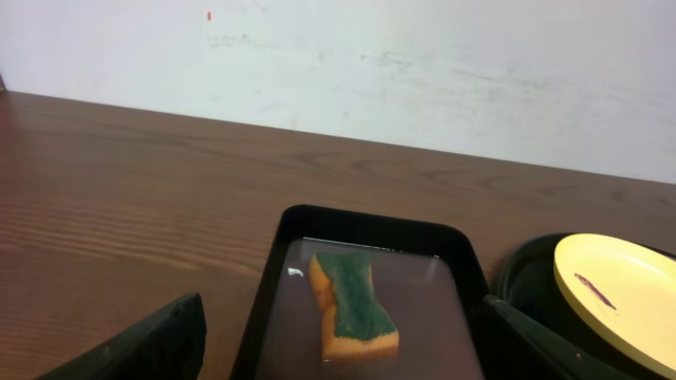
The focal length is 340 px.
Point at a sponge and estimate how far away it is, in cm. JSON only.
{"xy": [360, 334], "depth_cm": 24.6}
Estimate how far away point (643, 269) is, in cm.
38.9
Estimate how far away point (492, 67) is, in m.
0.542
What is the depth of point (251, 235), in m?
0.360
